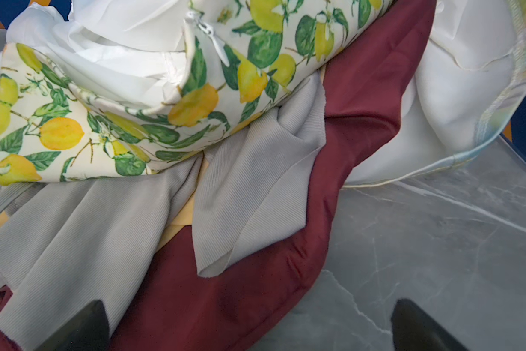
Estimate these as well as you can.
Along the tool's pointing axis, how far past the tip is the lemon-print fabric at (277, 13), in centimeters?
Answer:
Around 9.0 cm forward.
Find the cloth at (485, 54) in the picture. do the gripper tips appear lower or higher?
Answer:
In the picture, the gripper tips appear lower than the cloth at (485, 54).
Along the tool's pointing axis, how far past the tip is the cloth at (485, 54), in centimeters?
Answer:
Around 18.6 cm forward.
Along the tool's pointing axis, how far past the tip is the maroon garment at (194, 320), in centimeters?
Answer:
Around 4.0 cm forward.
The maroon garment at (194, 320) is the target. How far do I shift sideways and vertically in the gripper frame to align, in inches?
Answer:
To center the maroon garment at (194, 320) on the tool axis, the gripper moves 1.1 in to the left and 2.4 in down.
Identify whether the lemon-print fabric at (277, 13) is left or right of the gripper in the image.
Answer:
That's right.
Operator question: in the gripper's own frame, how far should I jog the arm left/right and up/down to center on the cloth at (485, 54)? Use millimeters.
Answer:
The sideways and vertical offset from the gripper's axis to the cloth at (485, 54) is 203 mm to the right and 45 mm up.
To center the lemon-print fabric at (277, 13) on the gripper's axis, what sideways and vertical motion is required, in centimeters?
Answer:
Move the gripper 1.6 cm to the right and 7.9 cm up.
